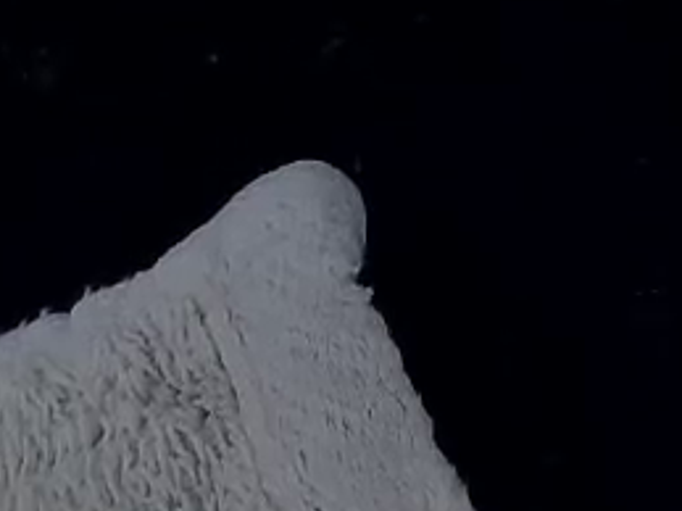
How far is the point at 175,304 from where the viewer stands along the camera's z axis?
0.427 feet

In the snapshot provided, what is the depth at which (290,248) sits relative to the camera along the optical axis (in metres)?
0.126

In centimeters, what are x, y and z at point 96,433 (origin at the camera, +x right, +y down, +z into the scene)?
(-2.2, 1.6, 13.0)

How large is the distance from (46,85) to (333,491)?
0.055 m

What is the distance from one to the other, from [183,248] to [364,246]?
18 mm

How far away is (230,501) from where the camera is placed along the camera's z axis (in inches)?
4.89

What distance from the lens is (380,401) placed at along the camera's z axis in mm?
121

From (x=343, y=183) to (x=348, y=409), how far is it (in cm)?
2.0

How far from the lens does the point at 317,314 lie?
0.408ft

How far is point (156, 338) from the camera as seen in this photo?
130mm

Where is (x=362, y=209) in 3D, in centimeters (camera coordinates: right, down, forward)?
(0.2, -0.4, 12.6)

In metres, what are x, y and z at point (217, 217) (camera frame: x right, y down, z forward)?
(-0.011, -0.004, 0.132)

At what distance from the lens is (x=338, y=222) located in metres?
0.126

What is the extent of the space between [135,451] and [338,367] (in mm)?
21

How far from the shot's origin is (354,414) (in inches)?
4.78

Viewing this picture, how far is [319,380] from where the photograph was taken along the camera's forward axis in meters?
0.123
